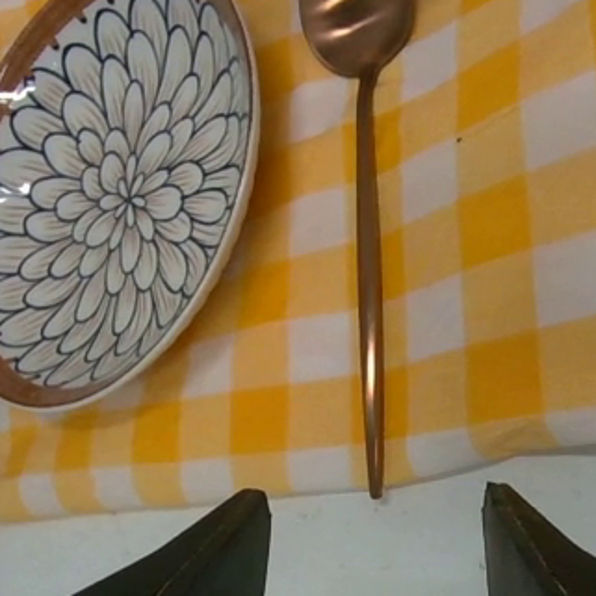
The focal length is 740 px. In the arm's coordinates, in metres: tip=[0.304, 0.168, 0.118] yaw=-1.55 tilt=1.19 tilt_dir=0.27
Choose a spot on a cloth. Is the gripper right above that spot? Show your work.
Cloth: pixel (548, 286)
Going straight down, the gripper lands at: (545, 532)
Error right in the image ~ 0.014 m
Error up in the image ~ 0.069 m
Image right, in the arm's axes = (cos(yaw), sin(yaw)) = (cos(-1.55), sin(-1.55)) = (0.021, -1.000)
Image up, in the arm's axes = (-sin(yaw), cos(yaw)) = (1.000, 0.021)
Move = error right * image right + error up * image up = 0.014 * (0.021, -1.000) + 0.069 * (1.000, 0.021) = (0.069, -0.013) m
New position = tip + move = (0.304, 0.168) + (0.069, -0.013) = (0.373, 0.155) m
Distance to move = sqrt(0.069**2 + (-0.013)**2) = 0.070 m
Lined up (within 0.02 m)? 0.070 >= 0.02, so no
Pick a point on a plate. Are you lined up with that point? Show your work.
Plate: pixel (103, 188)
Going straight down, the gripper lands at: (545, 532)
Error right in the image ~ -0.202 m
Error up in the image ~ 0.171 m
Image right, in the arm's axes = (cos(yaw), sin(yaw)) = (cos(-1.55), sin(-1.55)) = (0.021, -1.000)
Image up, in the arm's axes = (-sin(yaw), cos(yaw)) = (1.000, 0.021)
Move = error right * image right + error up * image up = -0.202 * (0.021, -1.000) + 0.171 * (1.000, 0.021) = (0.167, 0.206) m
New position = tip + move = (0.304, 0.168) + (0.167, 0.206) = (0.471, 0.374) m
Distance to move = sqrt(0.167**2 + 0.206**2) = 0.265 m
Lined up (within 0.02 m)? 0.265 >= 0.02, so no
